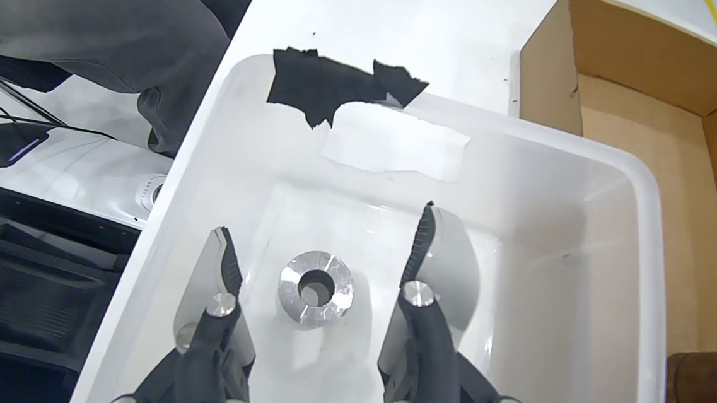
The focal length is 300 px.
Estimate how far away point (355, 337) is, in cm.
19.4
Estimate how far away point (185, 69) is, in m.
0.437
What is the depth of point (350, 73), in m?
0.129
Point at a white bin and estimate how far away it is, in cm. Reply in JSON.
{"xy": [632, 172], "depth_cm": 12.6}
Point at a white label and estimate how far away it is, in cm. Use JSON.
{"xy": [396, 142], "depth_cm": 15.7}
